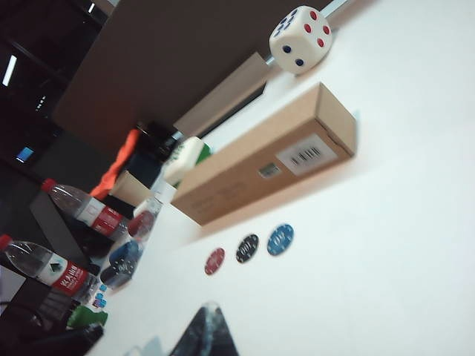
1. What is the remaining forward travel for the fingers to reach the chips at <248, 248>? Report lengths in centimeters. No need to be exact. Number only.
24
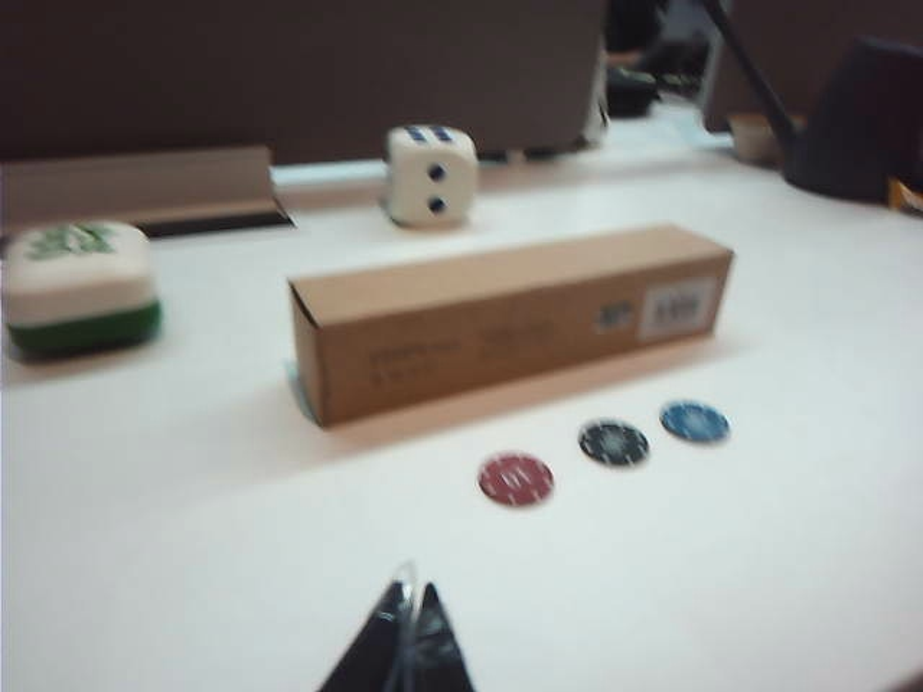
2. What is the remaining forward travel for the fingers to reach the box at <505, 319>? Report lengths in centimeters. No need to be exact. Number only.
28
